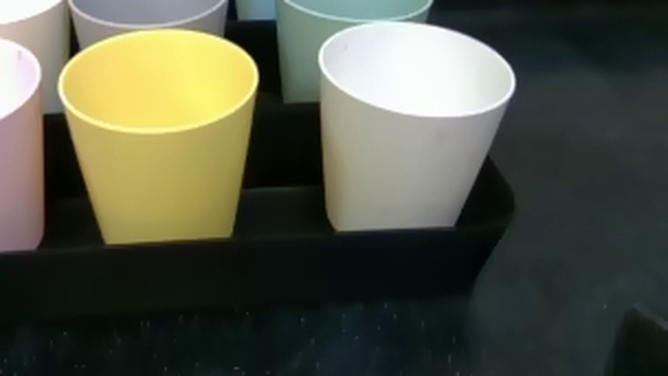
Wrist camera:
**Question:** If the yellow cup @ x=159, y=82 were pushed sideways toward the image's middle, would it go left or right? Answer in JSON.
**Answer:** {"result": "right"}

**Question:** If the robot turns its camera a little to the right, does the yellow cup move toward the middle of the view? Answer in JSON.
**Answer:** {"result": "no"}

